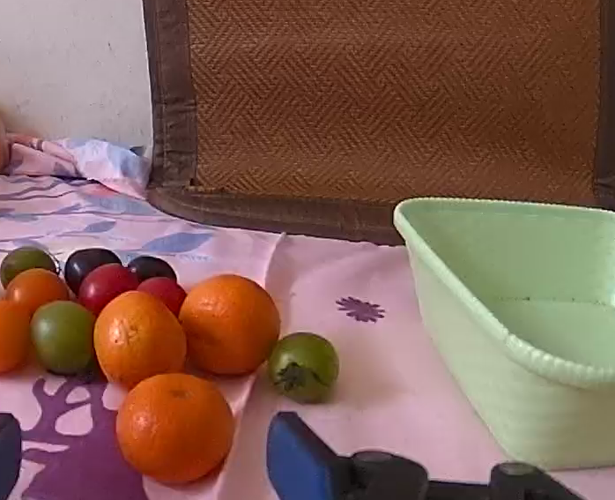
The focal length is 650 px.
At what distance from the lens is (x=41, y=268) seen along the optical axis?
28.1 cm

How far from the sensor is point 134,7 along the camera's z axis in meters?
0.494

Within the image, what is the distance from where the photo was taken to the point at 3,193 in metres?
0.459

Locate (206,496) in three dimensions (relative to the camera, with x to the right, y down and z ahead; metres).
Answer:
(-0.030, 0.078, 0.198)

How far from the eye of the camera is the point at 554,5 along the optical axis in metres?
0.450

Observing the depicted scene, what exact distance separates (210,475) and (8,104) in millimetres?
446

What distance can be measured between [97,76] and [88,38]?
0.033m

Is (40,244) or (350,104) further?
(350,104)

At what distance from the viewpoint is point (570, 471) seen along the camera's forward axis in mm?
230

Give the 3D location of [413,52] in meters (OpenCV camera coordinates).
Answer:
(0.084, -0.145, 0.473)

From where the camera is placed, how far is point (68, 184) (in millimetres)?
498

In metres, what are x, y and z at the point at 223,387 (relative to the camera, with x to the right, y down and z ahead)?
(-0.032, 0.054, 0.256)

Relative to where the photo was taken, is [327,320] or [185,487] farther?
[327,320]

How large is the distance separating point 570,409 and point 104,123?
0.448 metres

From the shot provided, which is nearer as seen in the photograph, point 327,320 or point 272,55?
point 327,320

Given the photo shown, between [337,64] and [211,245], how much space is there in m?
0.181

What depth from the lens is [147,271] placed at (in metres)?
0.305

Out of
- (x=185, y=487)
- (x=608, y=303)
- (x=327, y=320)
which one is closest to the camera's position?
(x=185, y=487)

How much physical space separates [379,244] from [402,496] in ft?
1.178

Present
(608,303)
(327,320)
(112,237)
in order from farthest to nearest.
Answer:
(112,237), (608,303), (327,320)

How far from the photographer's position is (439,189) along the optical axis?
50.3cm

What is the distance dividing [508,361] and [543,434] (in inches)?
1.30

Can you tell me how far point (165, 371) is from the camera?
234mm
